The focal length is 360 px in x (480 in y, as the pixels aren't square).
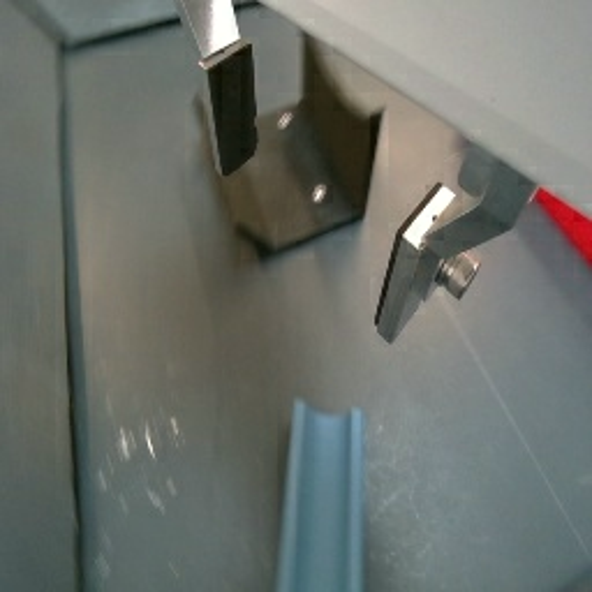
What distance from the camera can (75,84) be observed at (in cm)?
37.2

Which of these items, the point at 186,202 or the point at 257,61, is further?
the point at 257,61

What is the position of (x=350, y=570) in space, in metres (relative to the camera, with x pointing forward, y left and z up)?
(0.168, -0.029, -0.097)

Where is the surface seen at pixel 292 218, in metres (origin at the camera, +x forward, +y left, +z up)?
(0.282, -0.003, 0.045)

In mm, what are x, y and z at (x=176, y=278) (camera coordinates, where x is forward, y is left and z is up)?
(266, 83, 10)

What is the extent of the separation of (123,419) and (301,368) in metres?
0.113

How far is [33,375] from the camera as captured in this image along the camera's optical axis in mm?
209

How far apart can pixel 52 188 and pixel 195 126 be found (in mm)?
128

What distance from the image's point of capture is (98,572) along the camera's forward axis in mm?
186

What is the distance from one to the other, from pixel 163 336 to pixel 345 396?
126 millimetres

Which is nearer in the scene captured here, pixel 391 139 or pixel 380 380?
pixel 380 380

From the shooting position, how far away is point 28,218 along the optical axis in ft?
0.851

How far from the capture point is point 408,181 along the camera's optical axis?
30.8 centimetres

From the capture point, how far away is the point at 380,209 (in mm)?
294

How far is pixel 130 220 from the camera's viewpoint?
291 mm

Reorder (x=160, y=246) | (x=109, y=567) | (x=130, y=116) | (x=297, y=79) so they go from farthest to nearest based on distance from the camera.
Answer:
(x=297, y=79)
(x=130, y=116)
(x=160, y=246)
(x=109, y=567)

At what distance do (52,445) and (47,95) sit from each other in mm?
271

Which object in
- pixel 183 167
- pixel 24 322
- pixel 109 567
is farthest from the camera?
pixel 183 167

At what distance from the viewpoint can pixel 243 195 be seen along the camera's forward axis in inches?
10.72

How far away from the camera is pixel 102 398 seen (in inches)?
8.93

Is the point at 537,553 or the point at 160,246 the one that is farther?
the point at 160,246

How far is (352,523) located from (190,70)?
36.0 centimetres

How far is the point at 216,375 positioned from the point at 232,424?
2.7cm
